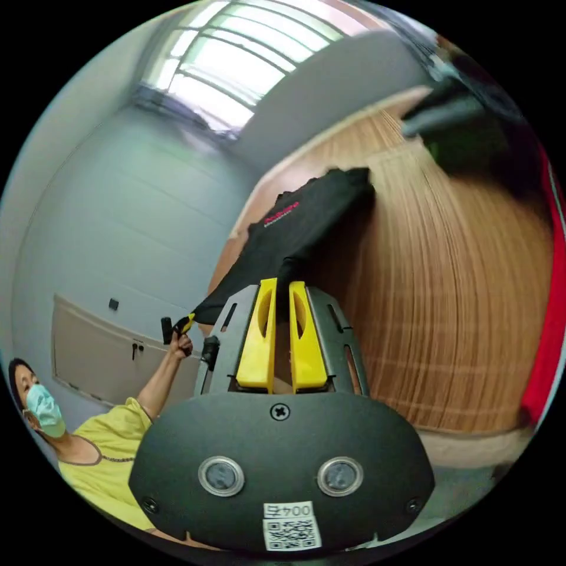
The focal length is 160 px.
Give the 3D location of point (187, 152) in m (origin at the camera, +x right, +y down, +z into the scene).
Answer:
(-1.372, -2.009, 1.711)

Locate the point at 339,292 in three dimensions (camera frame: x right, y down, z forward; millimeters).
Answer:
(148, 10, 390)

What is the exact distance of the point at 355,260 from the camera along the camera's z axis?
1.271ft

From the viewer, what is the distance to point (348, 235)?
0.435 m

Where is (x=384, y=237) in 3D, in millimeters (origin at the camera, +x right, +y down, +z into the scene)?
(259, -125, 347)

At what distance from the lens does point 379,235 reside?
0.361 meters

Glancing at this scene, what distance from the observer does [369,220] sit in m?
0.398

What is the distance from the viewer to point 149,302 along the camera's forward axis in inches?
59.37

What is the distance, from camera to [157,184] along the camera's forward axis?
4.985 ft

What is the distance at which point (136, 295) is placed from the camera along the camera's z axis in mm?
1407

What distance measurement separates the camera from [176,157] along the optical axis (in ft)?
5.324

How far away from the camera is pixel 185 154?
169.9 cm
